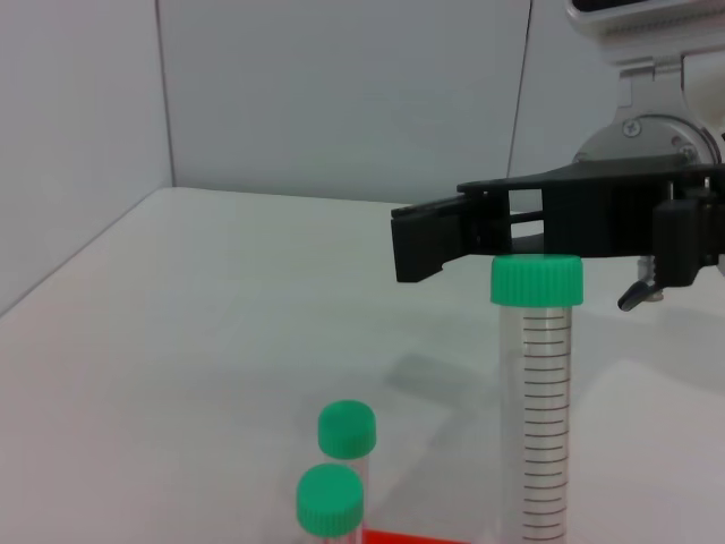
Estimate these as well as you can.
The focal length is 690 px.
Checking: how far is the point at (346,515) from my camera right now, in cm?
It's about 20.5 cm away.
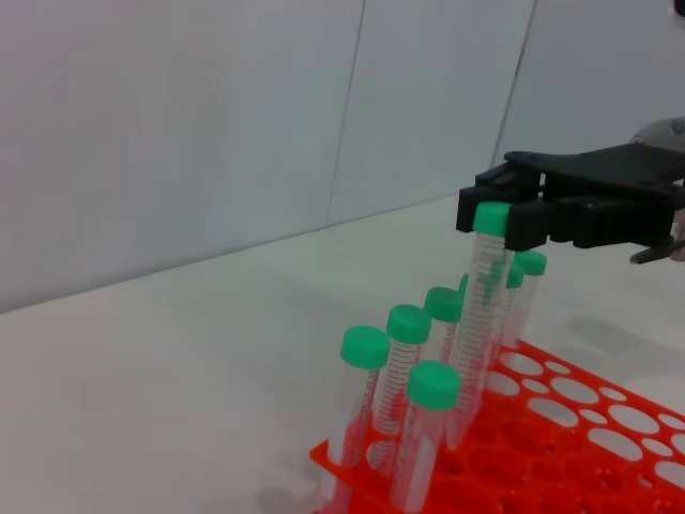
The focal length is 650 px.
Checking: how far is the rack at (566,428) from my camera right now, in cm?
It's about 36.5 cm away.
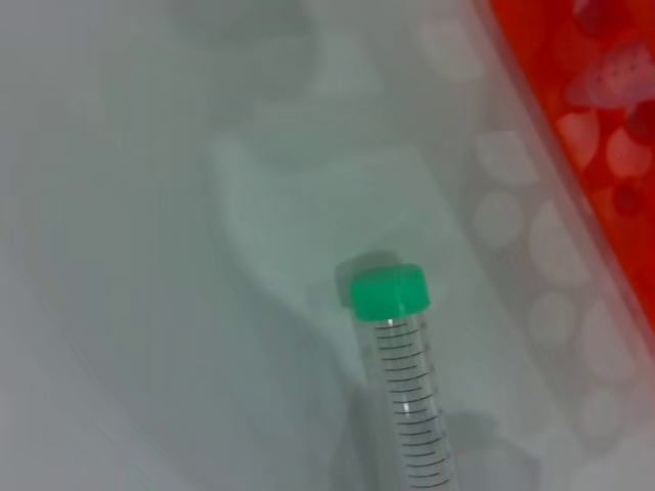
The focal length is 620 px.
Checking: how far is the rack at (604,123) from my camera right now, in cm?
It's about 18.7 cm away.
